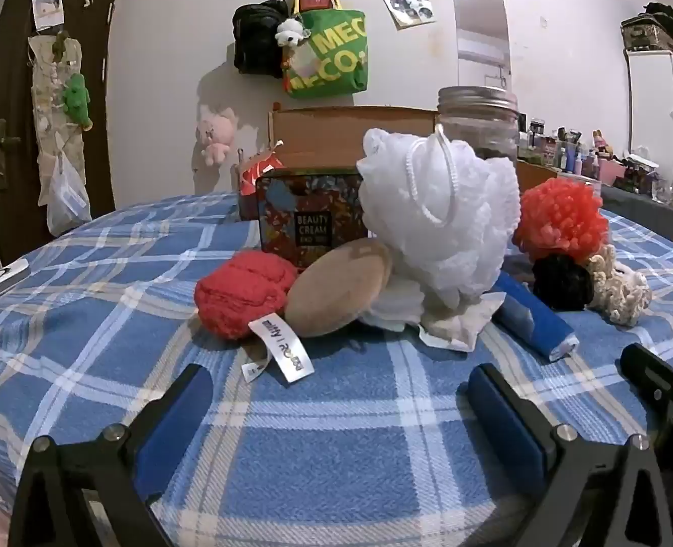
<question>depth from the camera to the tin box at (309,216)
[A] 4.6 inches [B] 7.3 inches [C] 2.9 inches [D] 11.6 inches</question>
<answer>B</answer>
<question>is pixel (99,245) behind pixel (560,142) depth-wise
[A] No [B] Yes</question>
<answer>A</answer>
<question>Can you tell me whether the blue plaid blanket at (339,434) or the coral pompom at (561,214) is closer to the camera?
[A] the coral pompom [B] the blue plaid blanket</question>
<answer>B</answer>
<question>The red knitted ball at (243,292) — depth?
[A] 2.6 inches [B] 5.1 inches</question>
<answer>B</answer>
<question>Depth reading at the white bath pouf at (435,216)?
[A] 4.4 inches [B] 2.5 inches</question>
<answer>A</answer>
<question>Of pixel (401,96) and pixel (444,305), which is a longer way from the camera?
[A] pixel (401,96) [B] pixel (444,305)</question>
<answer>A</answer>
